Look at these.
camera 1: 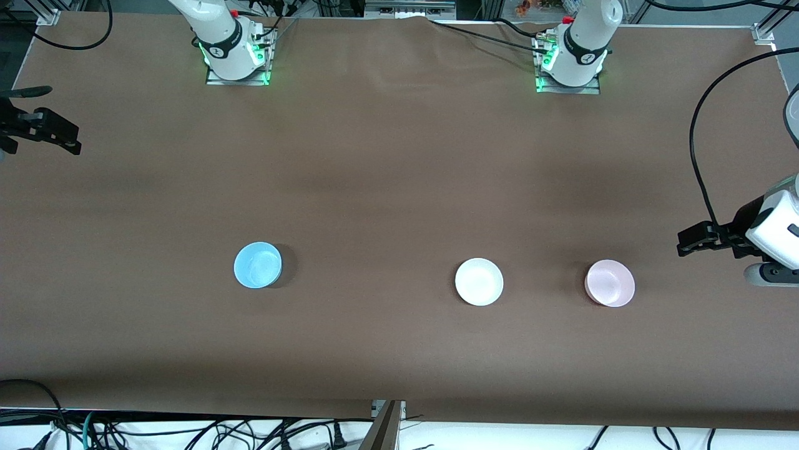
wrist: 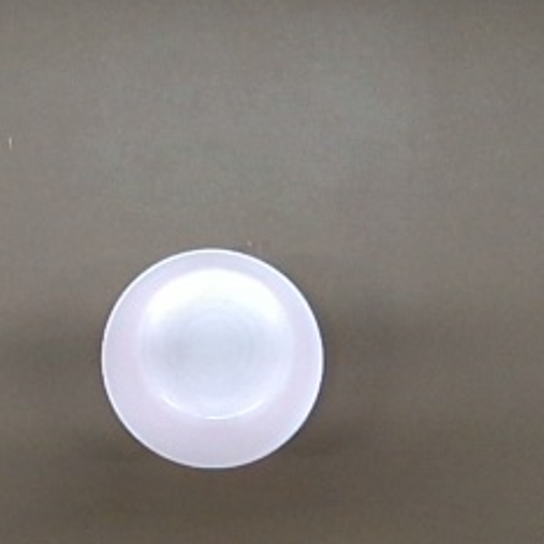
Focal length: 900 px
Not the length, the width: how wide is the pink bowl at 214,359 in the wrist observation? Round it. 12cm
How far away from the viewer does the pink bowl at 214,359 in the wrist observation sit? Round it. About 53cm.
